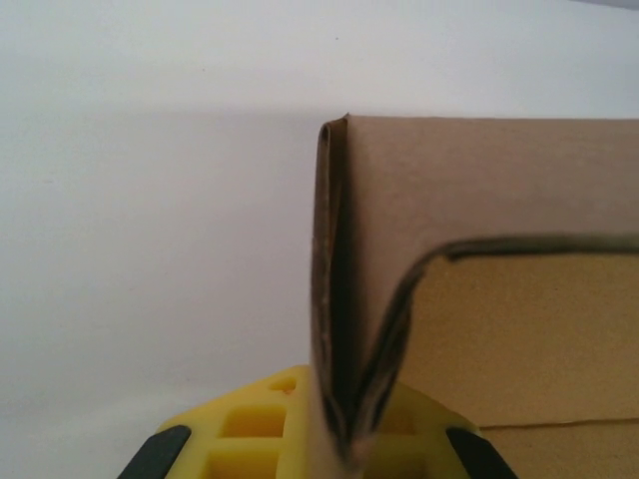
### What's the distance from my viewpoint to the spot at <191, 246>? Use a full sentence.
The camera sees the spot at <191, 246> at a depth of 20.9 centimetres.

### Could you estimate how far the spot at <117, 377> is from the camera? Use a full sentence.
The range from the camera to the spot at <117, 377> is 17.5 centimetres.

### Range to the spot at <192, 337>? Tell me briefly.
The depth of the spot at <192, 337> is 19.0 centimetres.

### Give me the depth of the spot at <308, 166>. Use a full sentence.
From the viewpoint of this photo, the spot at <308, 166> is 25.1 centimetres away.

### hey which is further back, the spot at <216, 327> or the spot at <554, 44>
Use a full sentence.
Of the spot at <216, 327> and the spot at <554, 44>, the more remote from the camera is the spot at <554, 44>.

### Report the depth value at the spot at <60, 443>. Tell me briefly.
The spot at <60, 443> sits 16.0 centimetres from the camera.

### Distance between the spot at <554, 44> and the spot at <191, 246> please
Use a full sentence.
The estimated distance from the spot at <191, 246> to the spot at <554, 44> is 41.3 centimetres.

